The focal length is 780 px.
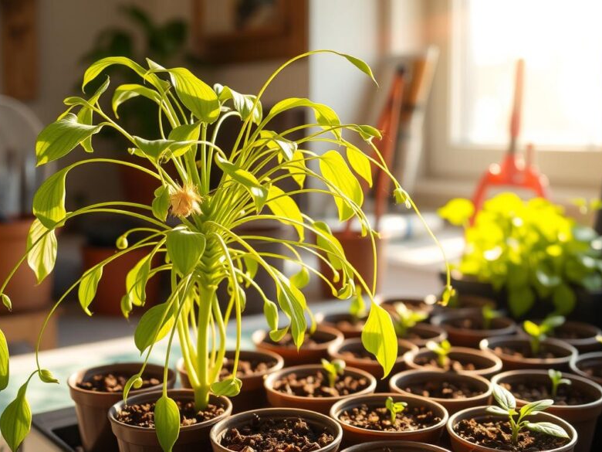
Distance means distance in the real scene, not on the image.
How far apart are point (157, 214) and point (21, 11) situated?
9.11ft

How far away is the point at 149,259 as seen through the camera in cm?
64

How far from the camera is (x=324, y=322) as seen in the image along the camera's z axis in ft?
3.52

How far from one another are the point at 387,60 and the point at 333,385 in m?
1.74

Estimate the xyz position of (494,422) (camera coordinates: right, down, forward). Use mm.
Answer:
(168, 171, 671)

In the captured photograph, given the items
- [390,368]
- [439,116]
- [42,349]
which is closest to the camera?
[390,368]

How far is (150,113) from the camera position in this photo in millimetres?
2921

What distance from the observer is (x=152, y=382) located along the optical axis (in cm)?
77

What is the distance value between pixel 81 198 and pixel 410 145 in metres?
1.53

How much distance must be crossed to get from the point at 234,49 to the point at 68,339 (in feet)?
5.15

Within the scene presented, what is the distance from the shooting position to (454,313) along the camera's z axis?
1085mm

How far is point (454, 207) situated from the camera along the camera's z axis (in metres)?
1.26

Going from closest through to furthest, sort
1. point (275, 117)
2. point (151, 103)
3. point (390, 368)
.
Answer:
point (390, 368) < point (275, 117) < point (151, 103)

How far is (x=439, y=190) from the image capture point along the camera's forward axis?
2.37 m

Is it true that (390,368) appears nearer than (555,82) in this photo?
Yes

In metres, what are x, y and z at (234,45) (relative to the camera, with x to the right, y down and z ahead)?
(-0.24, -0.66, 2.86)

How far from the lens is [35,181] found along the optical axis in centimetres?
223

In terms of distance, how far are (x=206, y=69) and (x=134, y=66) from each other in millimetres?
2469

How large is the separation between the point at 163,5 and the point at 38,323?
191 cm

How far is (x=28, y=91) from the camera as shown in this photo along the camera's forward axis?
3063mm

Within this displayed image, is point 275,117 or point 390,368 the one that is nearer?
point 390,368

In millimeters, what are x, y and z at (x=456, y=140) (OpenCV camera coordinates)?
(492, -271, 2444)

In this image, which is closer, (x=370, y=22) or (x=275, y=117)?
(x=275, y=117)
